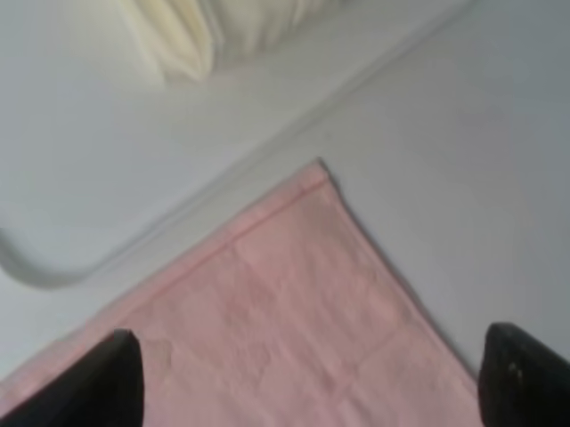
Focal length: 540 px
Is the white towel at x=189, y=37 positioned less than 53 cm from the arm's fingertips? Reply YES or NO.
YES
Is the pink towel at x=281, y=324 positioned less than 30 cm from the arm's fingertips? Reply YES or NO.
YES
